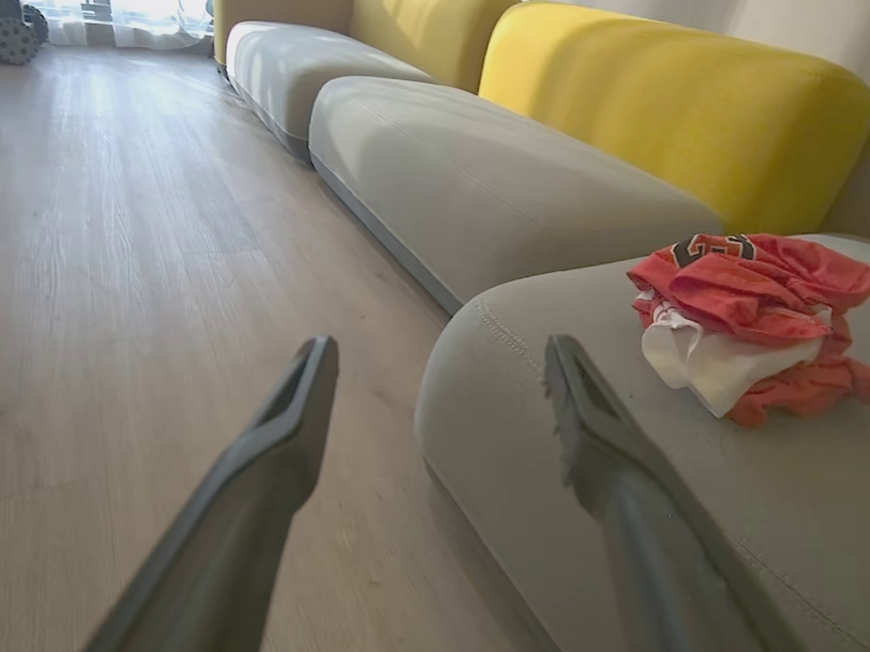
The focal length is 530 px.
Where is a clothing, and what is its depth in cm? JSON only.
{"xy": [746, 300], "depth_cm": 44.8}
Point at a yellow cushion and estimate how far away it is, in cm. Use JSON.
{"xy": [732, 115], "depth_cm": 111.0}
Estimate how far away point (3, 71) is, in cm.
221.1
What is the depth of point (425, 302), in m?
1.20
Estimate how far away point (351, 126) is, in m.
1.38
